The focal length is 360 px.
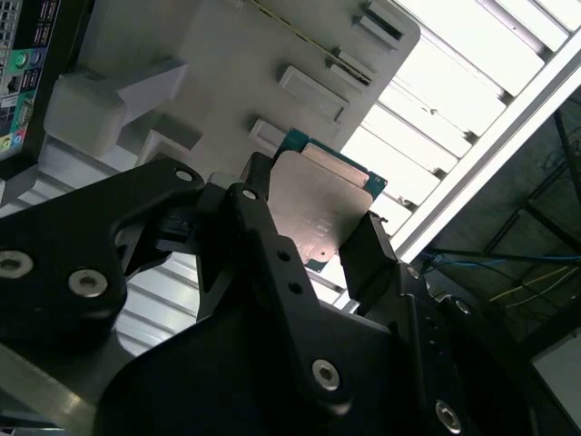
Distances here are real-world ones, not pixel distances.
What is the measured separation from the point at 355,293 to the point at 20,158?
307 millimetres

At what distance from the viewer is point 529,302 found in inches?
56.69

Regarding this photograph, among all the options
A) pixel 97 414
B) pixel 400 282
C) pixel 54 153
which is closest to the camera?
pixel 97 414

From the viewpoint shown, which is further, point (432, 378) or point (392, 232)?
point (392, 232)

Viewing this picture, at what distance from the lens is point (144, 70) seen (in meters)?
0.223

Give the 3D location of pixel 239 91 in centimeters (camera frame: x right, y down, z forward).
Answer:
(-4.0, -10.0, 28.8)

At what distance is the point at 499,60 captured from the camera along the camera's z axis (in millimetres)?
282

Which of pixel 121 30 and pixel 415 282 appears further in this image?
pixel 121 30

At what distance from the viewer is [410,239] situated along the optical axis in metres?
0.360

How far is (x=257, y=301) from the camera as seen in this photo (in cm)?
7.7

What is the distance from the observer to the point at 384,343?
0.086m

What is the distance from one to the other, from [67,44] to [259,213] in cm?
26.1

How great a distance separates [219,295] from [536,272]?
5.283ft

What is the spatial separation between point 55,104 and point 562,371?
1.482 m

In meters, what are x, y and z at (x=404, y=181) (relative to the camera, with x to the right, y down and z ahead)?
(0.106, -0.032, 0.331)

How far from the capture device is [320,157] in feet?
0.441

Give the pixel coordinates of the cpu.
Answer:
[321,204]

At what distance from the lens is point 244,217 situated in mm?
95
